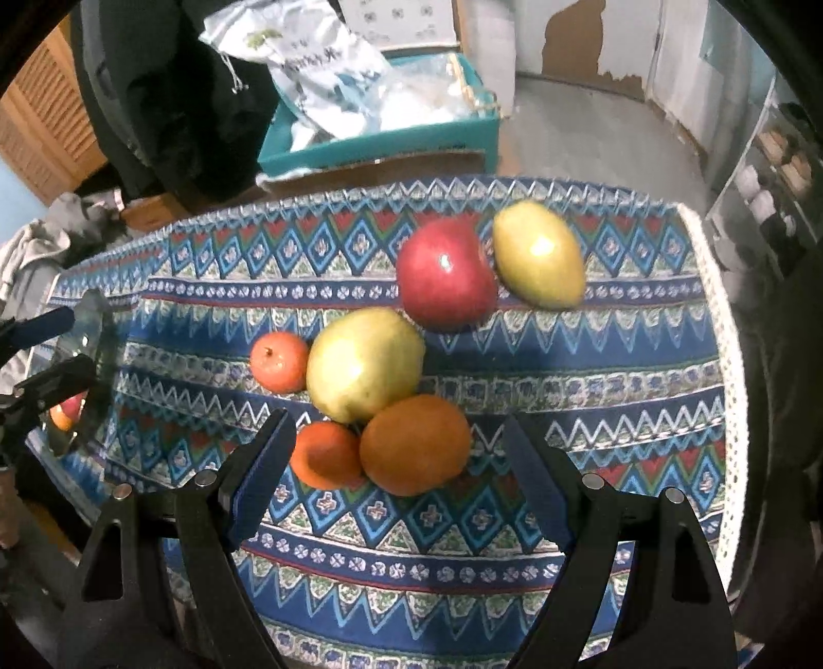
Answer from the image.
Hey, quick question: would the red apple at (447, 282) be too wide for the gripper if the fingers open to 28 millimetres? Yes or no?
Yes
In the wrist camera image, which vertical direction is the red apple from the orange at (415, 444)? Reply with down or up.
Up
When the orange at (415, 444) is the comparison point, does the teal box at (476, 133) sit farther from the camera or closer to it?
Farther
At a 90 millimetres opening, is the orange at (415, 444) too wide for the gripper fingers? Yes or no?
No
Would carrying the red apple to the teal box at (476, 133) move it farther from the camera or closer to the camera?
Farther
